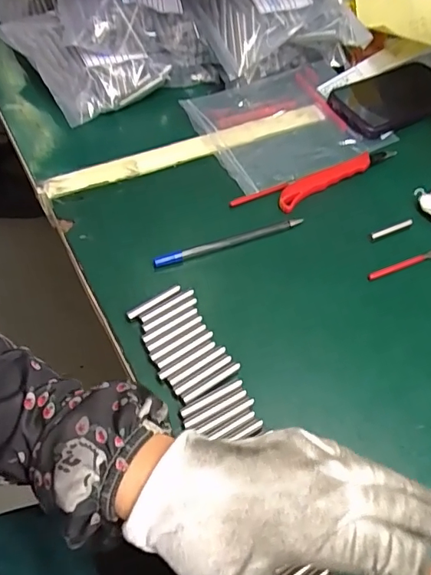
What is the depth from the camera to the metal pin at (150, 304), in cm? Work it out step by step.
Opposite edges: (127, 317), (180, 287)
True size parallel to the image plane ~ 4.7 cm
Size in the image = sqrt((180 - 127)**2 + (317 - 287)**2) = 61 px
Focal length ~ 480 px
Depth = focal length * true size / size in the image = 480 * 4.7 / 61 = 37.0 cm
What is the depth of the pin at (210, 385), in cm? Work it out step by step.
Opposite edges: (182, 400), (239, 364)
True size parallel to the image plane ~ 4.7 cm
Size in the image = sqrt((239 - 182)**2 + (400 - 364)**2) = 67 px
Depth = focal length * true size / size in the image = 480 * 4.7 / 67 = 33.7 cm
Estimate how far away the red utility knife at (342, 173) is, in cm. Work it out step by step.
Opposite edges: (283, 213), (394, 151)
True size parallel to the image plane ~ 12.8 cm
Size in the image = sqrt((394 - 283)**2 + (213 - 151)**2) = 127 px
Depth = focal length * true size / size in the image = 480 * 12.8 / 127 = 48.4 cm
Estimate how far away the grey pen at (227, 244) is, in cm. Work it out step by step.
Opposite edges: (153, 264), (303, 221)
True size parallel to the image plane ~ 13.5 cm
Size in the image = sqrt((303 - 153)**2 + (264 - 221)**2) = 156 px
Depth = focal length * true size / size in the image = 480 * 13.5 / 156 = 41.5 cm
